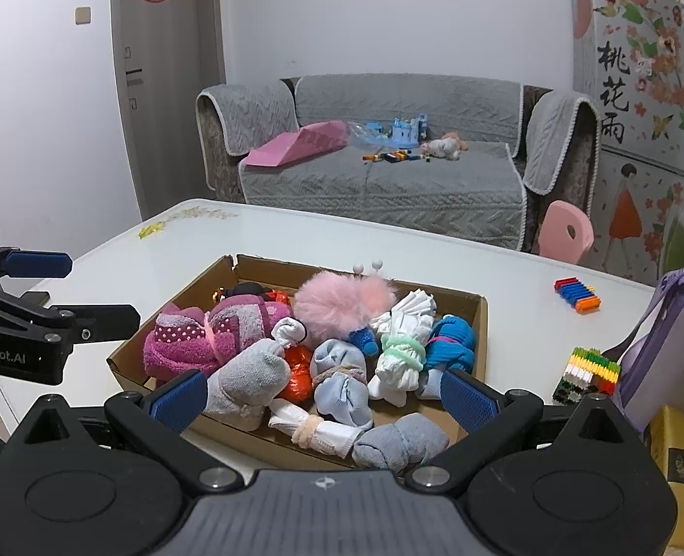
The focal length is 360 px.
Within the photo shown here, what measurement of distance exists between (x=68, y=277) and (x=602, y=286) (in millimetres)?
865

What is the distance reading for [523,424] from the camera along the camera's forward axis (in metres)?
0.072

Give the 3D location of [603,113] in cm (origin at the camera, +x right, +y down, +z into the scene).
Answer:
(91.9, -57.8, 91.5)

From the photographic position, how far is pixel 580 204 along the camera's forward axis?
0.963 m

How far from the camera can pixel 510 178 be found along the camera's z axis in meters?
1.131

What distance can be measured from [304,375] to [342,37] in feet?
6.175

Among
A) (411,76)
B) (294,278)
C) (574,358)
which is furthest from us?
(411,76)

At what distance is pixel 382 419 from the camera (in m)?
0.280

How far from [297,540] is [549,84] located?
1858 mm

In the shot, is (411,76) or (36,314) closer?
(36,314)

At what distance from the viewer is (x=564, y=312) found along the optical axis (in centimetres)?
39.1

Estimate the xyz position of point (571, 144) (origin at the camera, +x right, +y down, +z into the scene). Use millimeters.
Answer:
(695, -406, 877)

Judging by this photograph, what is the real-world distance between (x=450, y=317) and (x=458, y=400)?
0.214 meters

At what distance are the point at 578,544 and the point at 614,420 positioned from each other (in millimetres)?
45

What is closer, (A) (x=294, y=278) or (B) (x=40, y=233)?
(A) (x=294, y=278)

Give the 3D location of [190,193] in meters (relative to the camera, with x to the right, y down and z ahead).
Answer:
(-0.917, -0.521, 2.035)

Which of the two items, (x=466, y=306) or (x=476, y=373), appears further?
(x=466, y=306)

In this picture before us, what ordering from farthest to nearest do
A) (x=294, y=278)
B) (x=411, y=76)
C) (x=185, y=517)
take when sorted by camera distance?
(x=411, y=76) → (x=294, y=278) → (x=185, y=517)

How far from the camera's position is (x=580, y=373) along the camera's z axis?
243 mm

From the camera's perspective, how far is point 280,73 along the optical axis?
1840 millimetres

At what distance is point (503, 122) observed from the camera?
137.6cm

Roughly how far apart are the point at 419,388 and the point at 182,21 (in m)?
2.279

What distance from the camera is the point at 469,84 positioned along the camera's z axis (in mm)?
1402
